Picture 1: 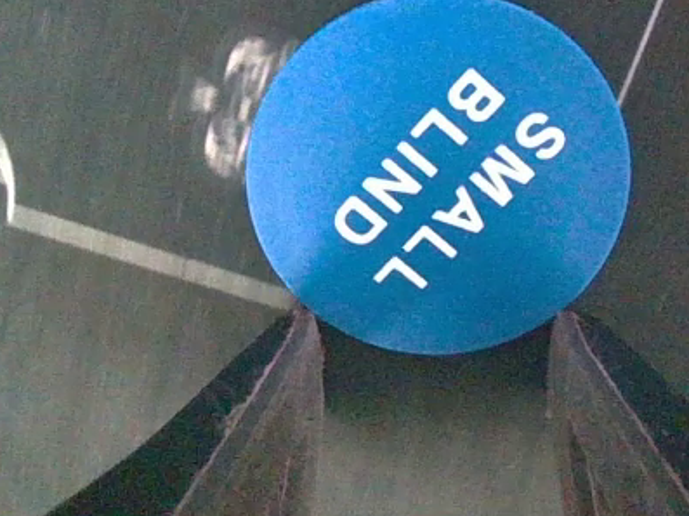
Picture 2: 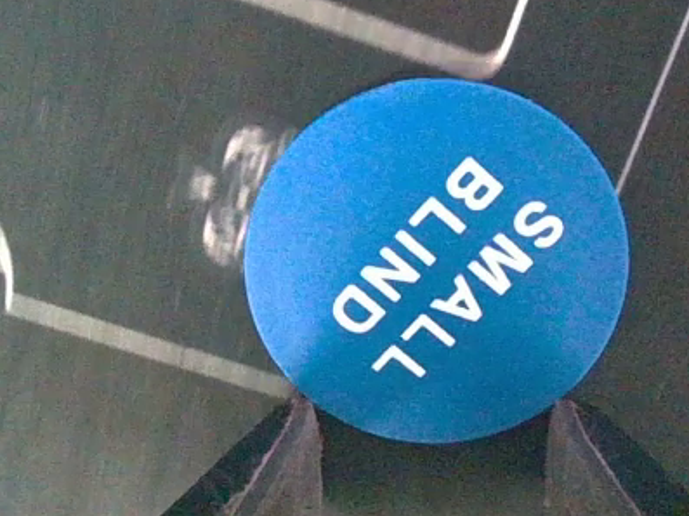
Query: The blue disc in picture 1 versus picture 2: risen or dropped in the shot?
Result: risen
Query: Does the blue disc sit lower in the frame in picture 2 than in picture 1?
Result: yes
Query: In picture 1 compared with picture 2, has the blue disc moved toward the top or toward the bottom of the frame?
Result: toward the top
